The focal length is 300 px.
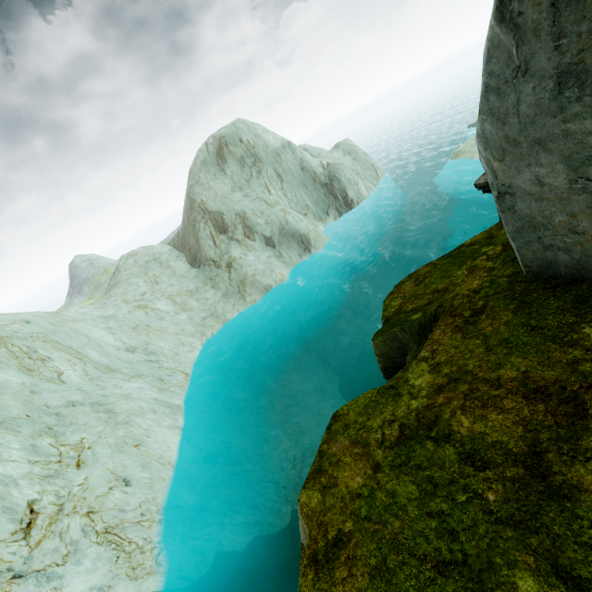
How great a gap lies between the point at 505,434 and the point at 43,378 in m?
17.7

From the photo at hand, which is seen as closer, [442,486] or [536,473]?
[536,473]

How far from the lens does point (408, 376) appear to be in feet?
12.2

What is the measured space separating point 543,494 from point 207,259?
1077 inches

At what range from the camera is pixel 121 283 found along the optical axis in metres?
26.3

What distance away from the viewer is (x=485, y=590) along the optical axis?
1.89 m

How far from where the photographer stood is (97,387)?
582 inches

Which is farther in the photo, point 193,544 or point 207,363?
point 207,363

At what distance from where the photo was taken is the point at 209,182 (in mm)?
29344

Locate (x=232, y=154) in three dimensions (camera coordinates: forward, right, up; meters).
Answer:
(29.95, -6.41, 14.27)

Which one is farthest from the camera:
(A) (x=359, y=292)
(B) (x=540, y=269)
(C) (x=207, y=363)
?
(A) (x=359, y=292)

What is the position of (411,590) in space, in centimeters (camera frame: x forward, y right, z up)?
(212, 82, -211)

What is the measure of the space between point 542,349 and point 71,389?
17.4m

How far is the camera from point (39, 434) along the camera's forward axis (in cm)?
1174

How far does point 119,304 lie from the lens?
73.5 ft

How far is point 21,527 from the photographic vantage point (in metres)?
9.72

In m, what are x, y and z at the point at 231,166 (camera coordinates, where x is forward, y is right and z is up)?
(29.72, -6.45, 12.96)

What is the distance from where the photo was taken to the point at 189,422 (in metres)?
15.9

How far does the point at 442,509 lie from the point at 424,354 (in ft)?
5.70

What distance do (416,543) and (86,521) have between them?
13.0 m

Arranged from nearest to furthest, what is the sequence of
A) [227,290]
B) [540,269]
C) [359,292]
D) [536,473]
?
1. [536,473]
2. [540,269]
3. [227,290]
4. [359,292]

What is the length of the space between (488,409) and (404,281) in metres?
6.14

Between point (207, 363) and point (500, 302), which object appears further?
point (207, 363)
